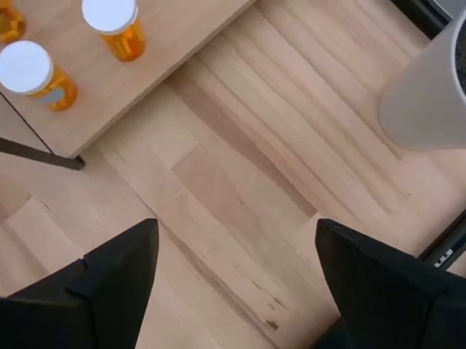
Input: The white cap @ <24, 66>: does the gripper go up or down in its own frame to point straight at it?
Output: up
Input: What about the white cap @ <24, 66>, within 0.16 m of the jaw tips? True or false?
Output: False.
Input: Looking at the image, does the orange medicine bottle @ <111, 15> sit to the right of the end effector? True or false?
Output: False.
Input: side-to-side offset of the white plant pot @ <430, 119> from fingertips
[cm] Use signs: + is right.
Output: 18.8
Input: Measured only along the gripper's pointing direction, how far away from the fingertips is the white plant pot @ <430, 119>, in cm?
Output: 19.0
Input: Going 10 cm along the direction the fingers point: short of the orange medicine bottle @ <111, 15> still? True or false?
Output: True.
